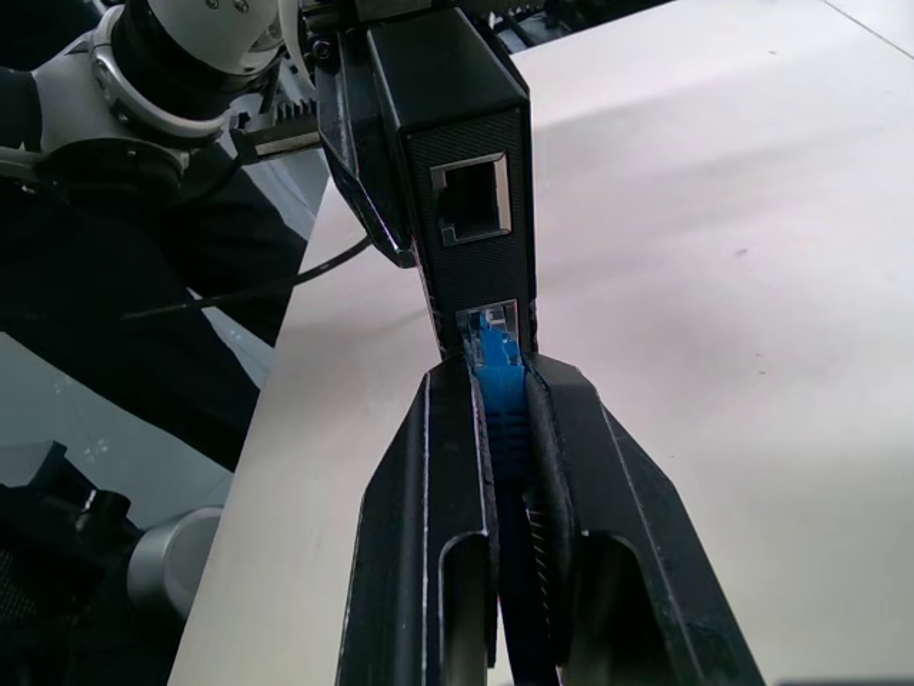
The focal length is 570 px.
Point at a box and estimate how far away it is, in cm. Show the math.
Location: (457, 170)
Opposite edges: (406, 196), (530, 172)
Span in the image = sqrt((530 - 406)**2 + (196 - 172)**2) = 126 px
Real span ~ 1.9 cm
Depth = focal length * real span / span in the image = 570 * 1.9 / 126 = 8.6 cm
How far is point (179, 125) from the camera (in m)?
0.246
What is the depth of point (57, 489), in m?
0.479
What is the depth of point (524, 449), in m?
0.079
